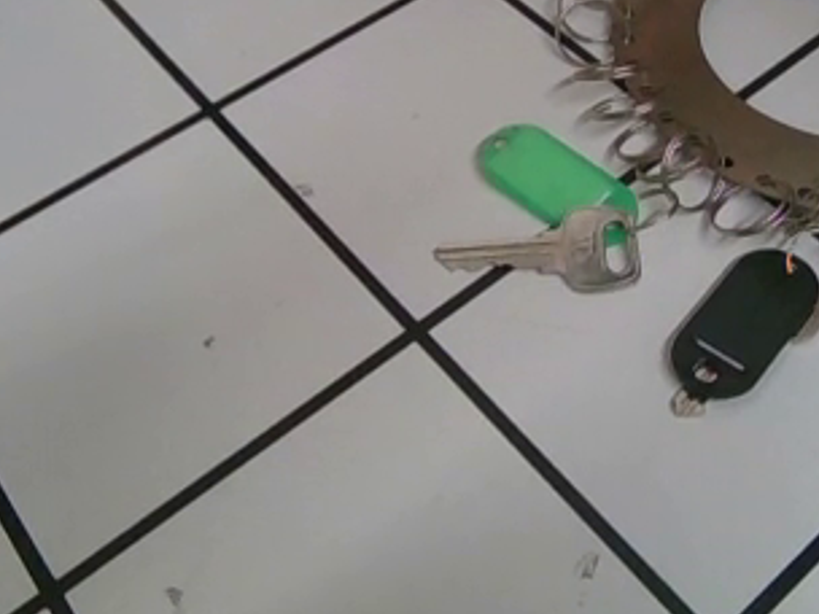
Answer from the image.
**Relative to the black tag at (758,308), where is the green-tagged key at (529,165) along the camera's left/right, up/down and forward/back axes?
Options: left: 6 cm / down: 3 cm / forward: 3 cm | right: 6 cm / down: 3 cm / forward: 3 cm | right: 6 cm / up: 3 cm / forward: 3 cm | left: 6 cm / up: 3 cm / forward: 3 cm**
left: 6 cm / up: 3 cm / forward: 3 cm

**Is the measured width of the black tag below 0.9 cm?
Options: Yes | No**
No

